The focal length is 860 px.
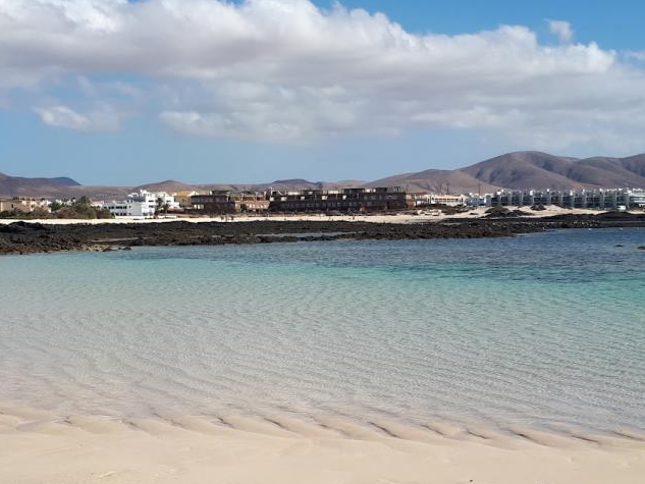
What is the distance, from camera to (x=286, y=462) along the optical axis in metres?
5.99

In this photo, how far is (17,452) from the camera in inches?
240

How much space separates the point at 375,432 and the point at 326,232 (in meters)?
52.0

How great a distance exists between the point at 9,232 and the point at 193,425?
44.4m

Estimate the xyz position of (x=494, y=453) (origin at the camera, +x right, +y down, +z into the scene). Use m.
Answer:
(1.26, 1.56, 6.35)

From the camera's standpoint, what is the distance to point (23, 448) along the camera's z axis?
6.25m

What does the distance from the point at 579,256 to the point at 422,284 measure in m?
14.8

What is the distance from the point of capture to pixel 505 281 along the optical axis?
75.9 feet

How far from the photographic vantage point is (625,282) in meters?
22.8

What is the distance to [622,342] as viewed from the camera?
12.4 metres

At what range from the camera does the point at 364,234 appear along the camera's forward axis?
2164 inches

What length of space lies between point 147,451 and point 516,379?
476 cm

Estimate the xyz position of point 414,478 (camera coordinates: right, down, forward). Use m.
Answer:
(0.59, 1.54, 5.59)

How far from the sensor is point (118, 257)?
35.0 metres

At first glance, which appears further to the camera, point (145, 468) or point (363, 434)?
point (363, 434)

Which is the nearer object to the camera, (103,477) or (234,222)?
(103,477)

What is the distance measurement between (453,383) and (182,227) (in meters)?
55.9

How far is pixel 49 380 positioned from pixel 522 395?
16.6 ft

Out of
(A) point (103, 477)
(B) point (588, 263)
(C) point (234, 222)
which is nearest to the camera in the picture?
(A) point (103, 477)

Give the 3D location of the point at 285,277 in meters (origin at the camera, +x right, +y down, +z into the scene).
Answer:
(-1.08, 1.04, 24.65)

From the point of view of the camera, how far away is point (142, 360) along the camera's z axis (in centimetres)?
1072

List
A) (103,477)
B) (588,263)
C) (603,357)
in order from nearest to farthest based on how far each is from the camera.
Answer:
(103,477), (603,357), (588,263)

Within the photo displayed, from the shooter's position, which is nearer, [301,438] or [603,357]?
[301,438]
